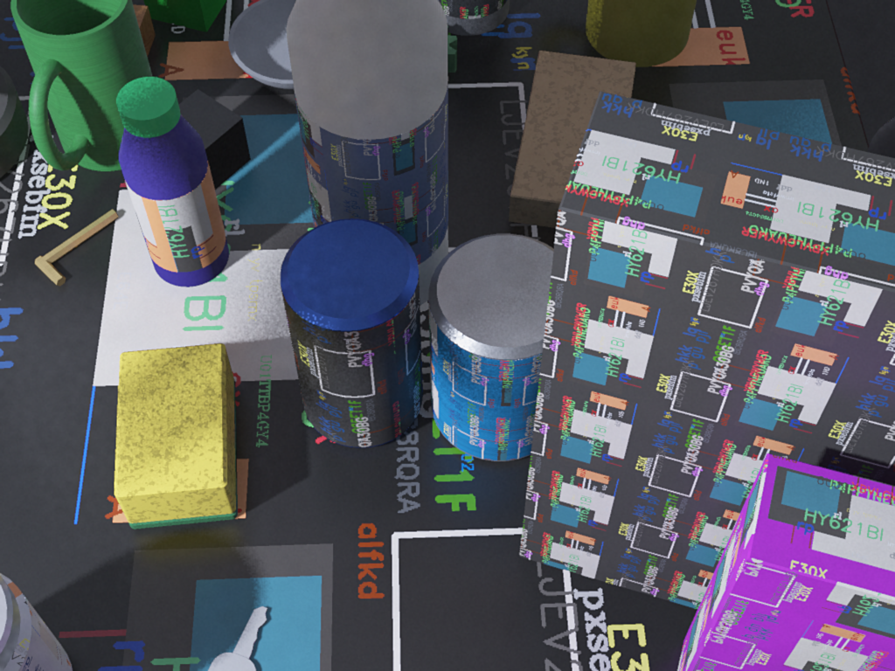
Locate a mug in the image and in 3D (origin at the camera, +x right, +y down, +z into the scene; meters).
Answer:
[79, 76], at (-0.210, -0.148, 0.725)

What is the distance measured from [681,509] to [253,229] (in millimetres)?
336

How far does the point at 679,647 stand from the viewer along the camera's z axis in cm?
62.5

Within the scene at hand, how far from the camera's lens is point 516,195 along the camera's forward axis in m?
0.75

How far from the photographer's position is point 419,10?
57.3 cm

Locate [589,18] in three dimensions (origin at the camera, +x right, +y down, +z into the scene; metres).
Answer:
(0.094, -0.211, 0.845)

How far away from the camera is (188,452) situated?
2.099 feet

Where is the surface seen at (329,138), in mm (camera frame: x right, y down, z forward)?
(-57, -95, 615)

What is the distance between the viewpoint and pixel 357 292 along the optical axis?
594 millimetres

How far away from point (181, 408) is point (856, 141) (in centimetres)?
45.4

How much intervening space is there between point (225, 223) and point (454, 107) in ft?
0.55

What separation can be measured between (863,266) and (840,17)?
5.193ft

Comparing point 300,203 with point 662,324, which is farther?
point 300,203

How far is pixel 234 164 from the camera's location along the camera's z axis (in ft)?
2.58

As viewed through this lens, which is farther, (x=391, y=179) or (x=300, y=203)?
(x=300, y=203)

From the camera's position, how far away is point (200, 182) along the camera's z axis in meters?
0.68

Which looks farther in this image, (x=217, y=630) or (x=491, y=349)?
(x=217, y=630)

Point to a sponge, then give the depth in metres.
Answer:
(176, 436), 0.645 metres

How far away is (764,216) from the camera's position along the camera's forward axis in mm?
413
